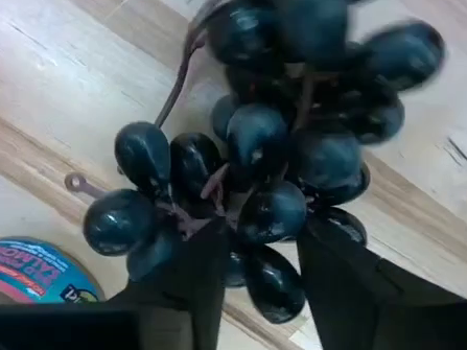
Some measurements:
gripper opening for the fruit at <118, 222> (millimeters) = 21
